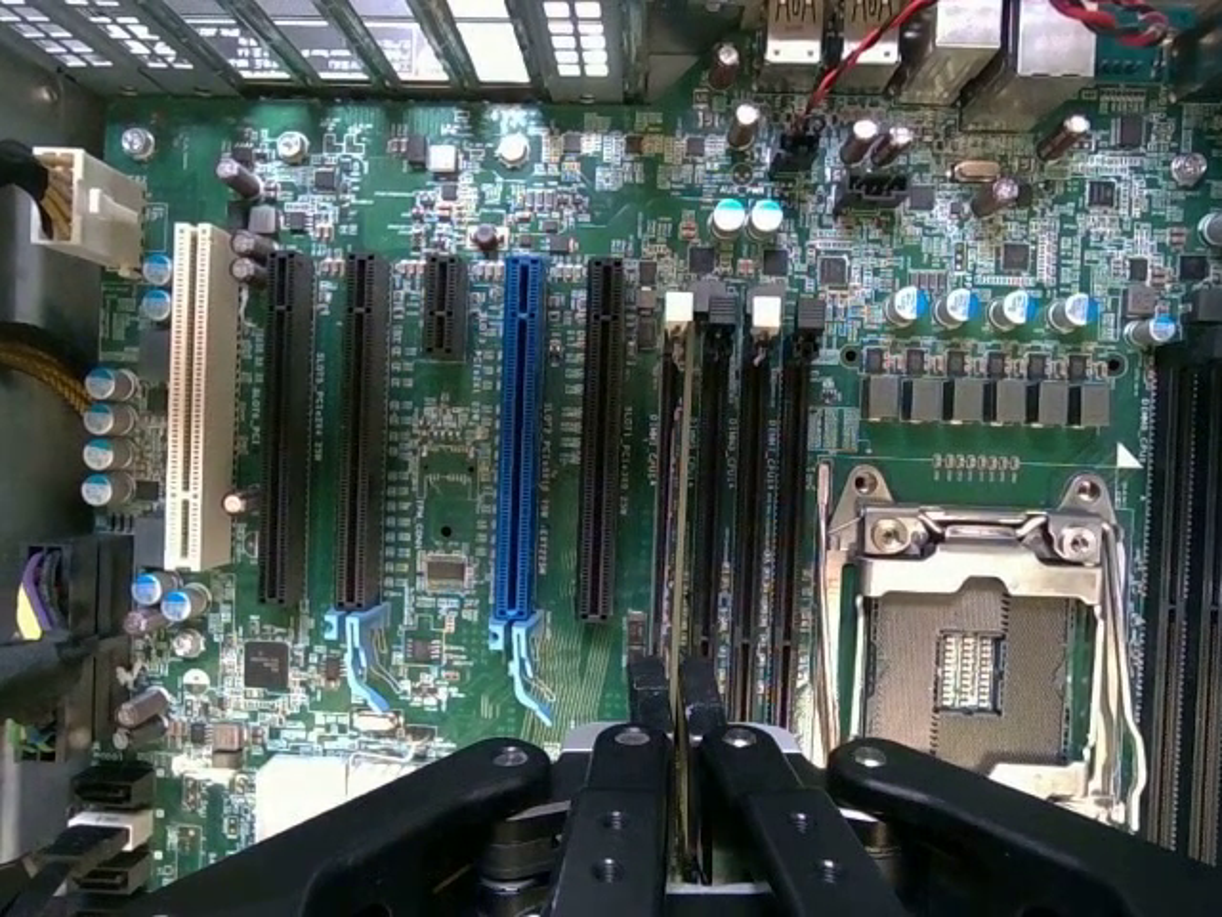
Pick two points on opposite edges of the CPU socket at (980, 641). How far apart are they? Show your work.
Physical size: about 7.7 cm
Endpoints: (818, 630), (1126, 652)
Size in the image = sqrt((1126 - 818)^2 + (652 - 630)^2) = 309 px
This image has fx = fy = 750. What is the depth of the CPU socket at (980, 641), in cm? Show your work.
Distance = focal length * physical size / size in the image = 750 * 7.7 / 309 = 18.7 cm
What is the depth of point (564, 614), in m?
0.194
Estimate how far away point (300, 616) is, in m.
0.197
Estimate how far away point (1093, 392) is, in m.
0.184
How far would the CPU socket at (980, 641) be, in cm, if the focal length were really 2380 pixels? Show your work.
Distance = focal length * physical size / size in the image = 2380 * 7.7 / 309 = 59.3 cm
